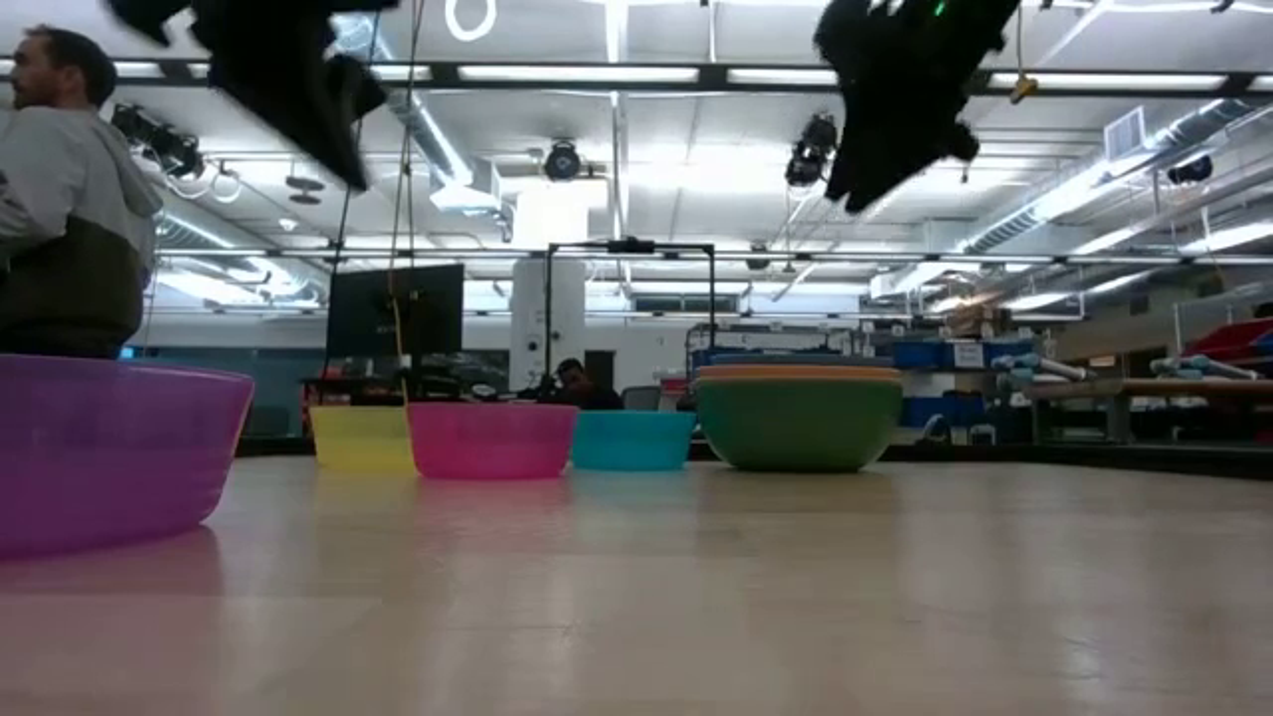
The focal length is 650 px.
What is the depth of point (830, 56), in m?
0.422
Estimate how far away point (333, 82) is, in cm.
38.3
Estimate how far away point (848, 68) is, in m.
0.504
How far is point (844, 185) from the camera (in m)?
0.463
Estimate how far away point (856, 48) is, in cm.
38.8
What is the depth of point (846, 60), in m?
0.491
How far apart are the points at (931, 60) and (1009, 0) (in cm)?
5.7
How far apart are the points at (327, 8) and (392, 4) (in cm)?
3.7
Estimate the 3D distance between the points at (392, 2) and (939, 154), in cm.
38.3
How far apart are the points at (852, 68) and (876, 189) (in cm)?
10.1
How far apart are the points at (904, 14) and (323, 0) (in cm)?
36.8
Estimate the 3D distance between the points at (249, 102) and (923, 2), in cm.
41.9
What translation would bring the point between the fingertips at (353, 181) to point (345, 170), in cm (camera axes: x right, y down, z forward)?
0.1, -0.3, -1.3
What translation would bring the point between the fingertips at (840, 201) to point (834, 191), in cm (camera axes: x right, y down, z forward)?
-0.9, -0.3, -1.6
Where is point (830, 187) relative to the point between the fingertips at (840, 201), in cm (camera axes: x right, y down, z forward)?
-1.2, -0.7, -1.4
